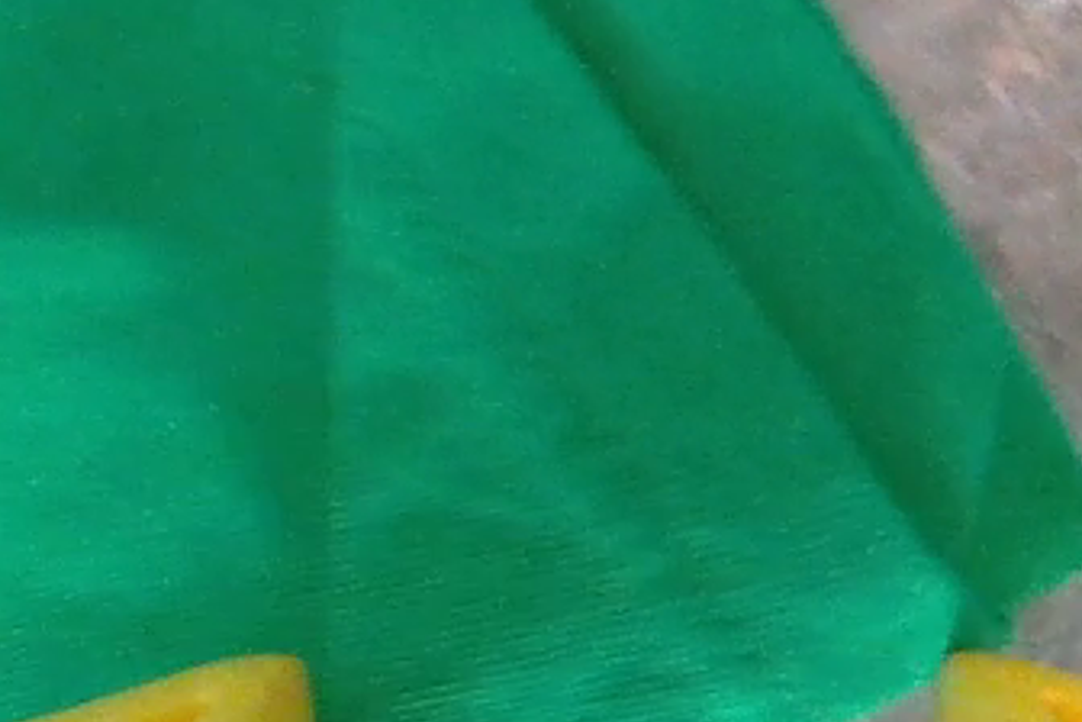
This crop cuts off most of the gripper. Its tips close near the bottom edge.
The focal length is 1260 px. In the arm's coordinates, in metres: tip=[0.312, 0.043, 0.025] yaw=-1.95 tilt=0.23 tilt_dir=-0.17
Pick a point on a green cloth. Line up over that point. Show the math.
Green cloth: pixel (236, 153)
Spot straight below the gripper: (626, 677)
Offset right in the image ≈ -0.029 m
Offset up in the image ≈ 0.040 m
Image right, in the arm's axes = (cos(yaw), sin(yaw)) = (cos(-1.95), sin(-1.95)) = (-0.370, -0.929)
Image up, in the arm's axes = (-sin(yaw), cos(yaw)) = (0.929, -0.370)
Move = offset right * image right + offset up * image up = -0.029 * (-0.370, -0.929) + 0.040 * (0.929, -0.370) = (0.048, 0.012) m
Goal = tip + move = (0.312, 0.043) + (0.048, 0.012) = (0.360, 0.055) m
Distance to move = sqrt(0.048^2 + 0.012^2) = 0.049 m
Lined up to begin with (within 0.02 m)? 0.049 >= 0.02, so no
